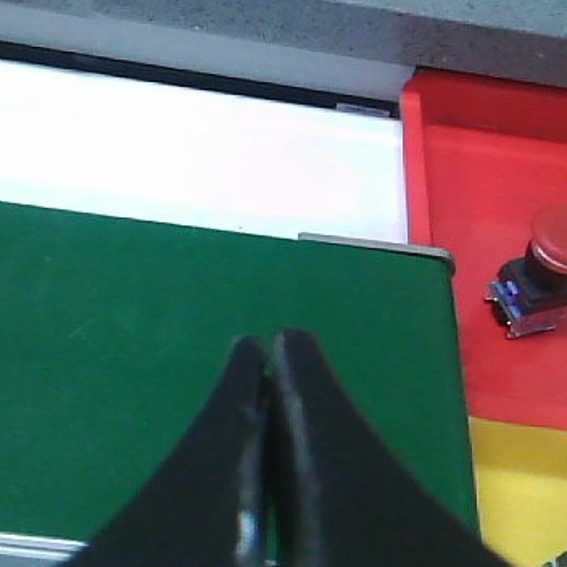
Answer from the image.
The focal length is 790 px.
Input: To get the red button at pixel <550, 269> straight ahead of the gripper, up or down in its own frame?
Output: For pointing at the red button at pixel <550, 269>, the required vertical shift in the gripper's own frame is down.
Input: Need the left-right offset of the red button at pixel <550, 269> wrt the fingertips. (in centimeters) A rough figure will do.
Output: About 14 centimeters right, I think.
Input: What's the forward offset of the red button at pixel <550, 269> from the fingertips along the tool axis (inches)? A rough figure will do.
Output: Around 10 inches to go.
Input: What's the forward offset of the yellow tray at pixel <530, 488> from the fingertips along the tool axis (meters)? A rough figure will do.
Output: 0.21 meters in the pointing direction.
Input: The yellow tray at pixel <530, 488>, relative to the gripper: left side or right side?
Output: Right, as far as I can tell.
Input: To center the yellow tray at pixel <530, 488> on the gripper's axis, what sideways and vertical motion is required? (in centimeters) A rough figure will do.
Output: The gripper should go 12 centimeters right and 21 centimeters down.
